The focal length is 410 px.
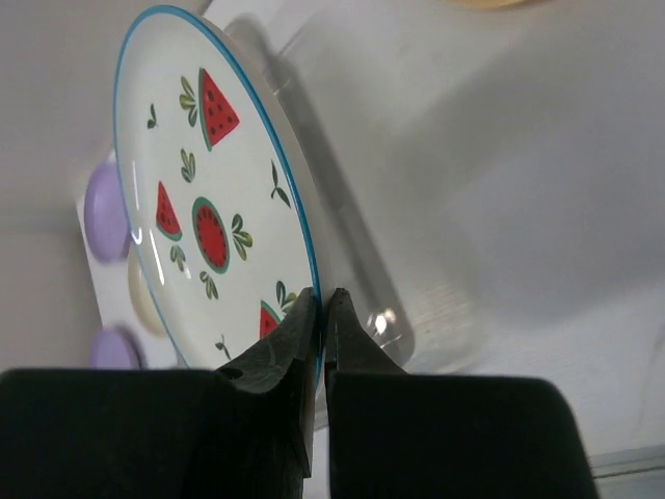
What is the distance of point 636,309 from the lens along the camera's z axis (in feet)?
0.96

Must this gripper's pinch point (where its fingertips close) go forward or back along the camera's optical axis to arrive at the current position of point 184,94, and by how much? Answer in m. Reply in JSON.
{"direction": "forward", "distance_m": 0.036}

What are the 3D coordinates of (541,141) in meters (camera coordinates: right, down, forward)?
(0.162, -0.085, 0.327)

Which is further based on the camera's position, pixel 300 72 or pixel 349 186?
pixel 300 72

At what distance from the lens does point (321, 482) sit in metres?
0.08

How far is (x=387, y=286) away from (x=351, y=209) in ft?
0.30

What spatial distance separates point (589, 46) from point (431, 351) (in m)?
0.29

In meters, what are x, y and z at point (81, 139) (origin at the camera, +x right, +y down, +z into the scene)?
(-0.489, -0.201, 0.758)

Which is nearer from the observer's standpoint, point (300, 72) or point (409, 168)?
point (409, 168)

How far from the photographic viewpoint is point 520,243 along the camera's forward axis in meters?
0.34

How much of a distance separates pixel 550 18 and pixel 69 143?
2.634ft

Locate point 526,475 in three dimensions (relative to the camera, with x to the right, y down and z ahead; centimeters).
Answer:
(1.3, 1.6, 2.9)

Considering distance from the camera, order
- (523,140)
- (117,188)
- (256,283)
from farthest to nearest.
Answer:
(117,188) > (523,140) > (256,283)

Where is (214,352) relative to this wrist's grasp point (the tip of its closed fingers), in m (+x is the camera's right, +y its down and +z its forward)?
(-0.068, 0.042, 0.086)

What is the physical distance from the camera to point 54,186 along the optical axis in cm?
84.8

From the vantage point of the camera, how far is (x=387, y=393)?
3.3 centimetres

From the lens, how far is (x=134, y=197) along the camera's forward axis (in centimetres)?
25.7

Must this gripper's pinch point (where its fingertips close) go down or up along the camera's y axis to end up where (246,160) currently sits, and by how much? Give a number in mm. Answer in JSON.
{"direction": "up", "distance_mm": 54}

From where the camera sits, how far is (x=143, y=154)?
0.780ft

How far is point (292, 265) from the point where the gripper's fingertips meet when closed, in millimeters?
21

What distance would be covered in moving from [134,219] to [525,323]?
1.016 ft

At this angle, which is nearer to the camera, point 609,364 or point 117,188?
point 609,364

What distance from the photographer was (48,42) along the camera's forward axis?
1.847ft

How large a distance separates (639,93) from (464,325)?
224 millimetres

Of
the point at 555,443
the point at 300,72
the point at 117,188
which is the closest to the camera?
the point at 555,443

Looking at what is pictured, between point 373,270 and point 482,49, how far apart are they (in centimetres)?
23.0

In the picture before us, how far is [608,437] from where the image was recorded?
0.31m
